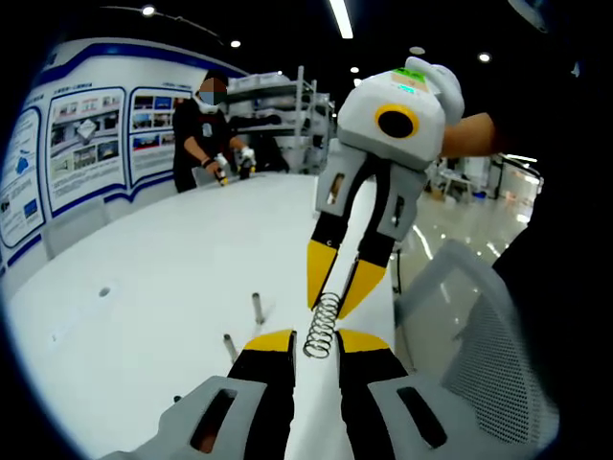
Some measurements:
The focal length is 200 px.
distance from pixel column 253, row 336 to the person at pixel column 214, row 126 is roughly 1458 millimetres
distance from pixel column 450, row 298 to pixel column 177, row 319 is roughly 442 millimetres
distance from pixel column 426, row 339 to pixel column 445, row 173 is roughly 5148 millimetres
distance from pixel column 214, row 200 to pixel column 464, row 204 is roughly 5014 millimetres
